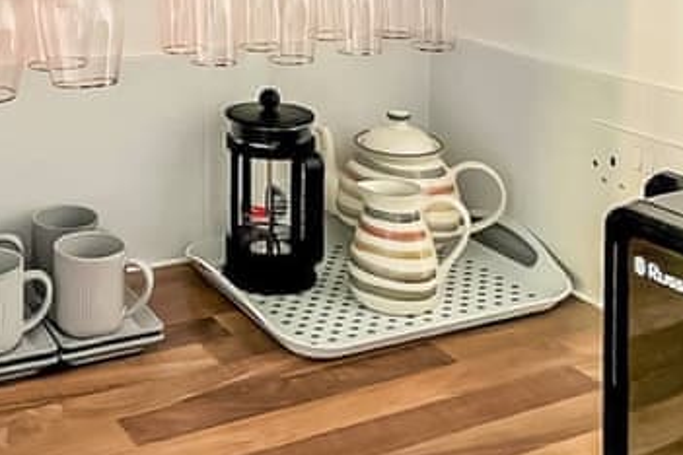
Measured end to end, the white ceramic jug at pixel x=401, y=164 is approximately 0.20 m.
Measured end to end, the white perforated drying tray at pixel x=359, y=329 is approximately 0.35 m.
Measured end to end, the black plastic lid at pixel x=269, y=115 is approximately 0.09 m.
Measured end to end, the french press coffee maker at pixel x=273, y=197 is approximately 0.21 m.
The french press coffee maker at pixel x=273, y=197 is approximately 0.09 m in width.
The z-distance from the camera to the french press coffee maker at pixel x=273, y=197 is 1.75 m.
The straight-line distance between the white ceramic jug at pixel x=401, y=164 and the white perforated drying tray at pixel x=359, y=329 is 0.20 m.
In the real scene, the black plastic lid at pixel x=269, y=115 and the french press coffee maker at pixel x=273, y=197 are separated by 0.08 m, point to point.
